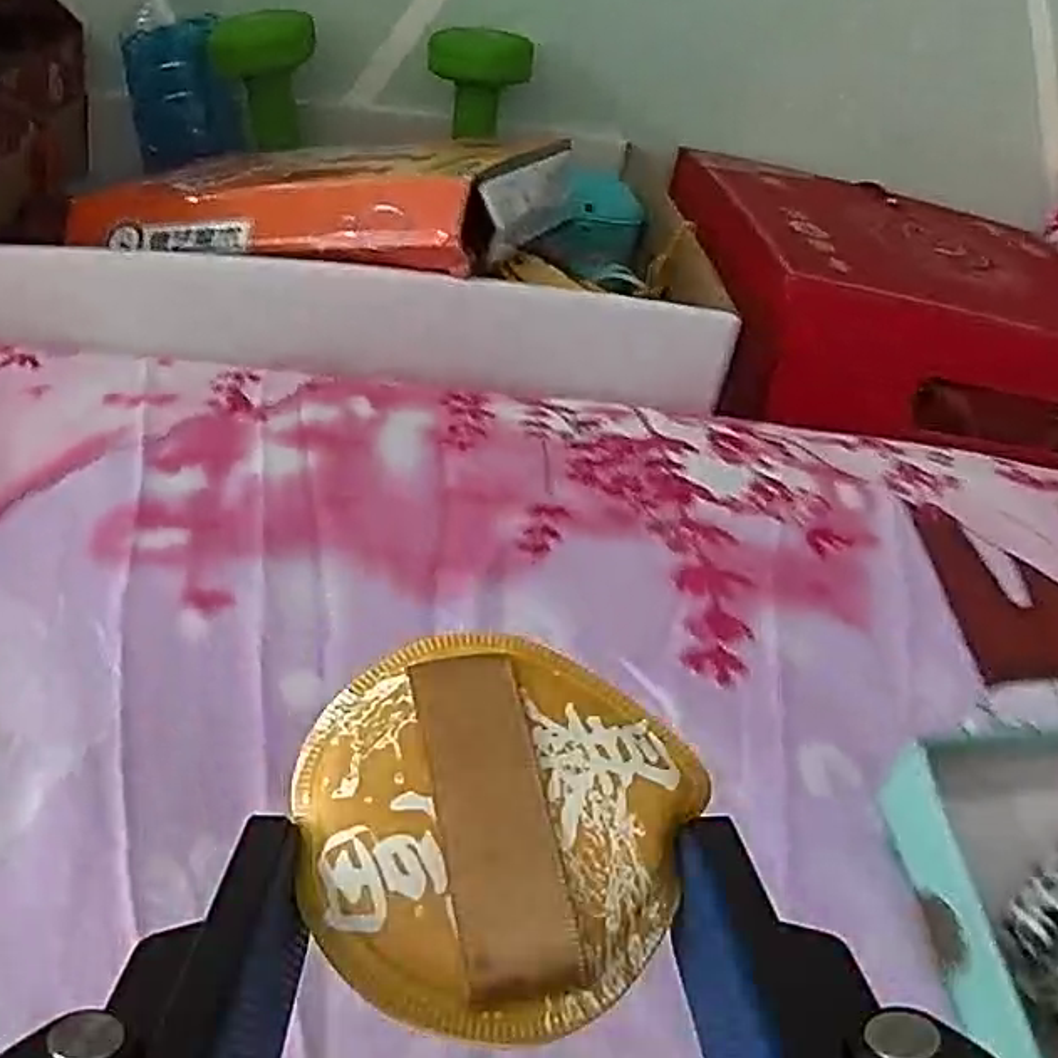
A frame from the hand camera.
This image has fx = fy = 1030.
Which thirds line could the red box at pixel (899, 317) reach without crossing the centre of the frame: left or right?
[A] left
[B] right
B
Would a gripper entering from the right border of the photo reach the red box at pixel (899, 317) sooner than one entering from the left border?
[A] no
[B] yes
B
